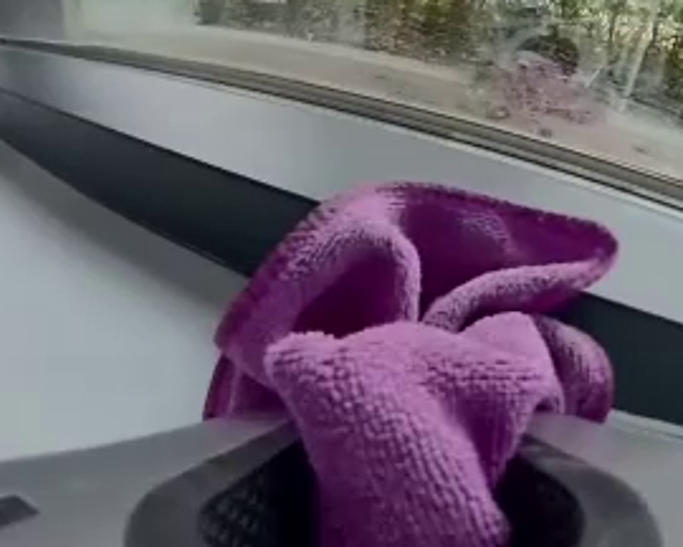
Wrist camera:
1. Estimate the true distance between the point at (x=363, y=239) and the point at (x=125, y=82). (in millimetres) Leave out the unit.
185
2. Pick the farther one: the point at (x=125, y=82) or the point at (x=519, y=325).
point at (x=125, y=82)
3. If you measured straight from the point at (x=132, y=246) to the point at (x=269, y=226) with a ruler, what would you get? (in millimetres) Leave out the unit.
84
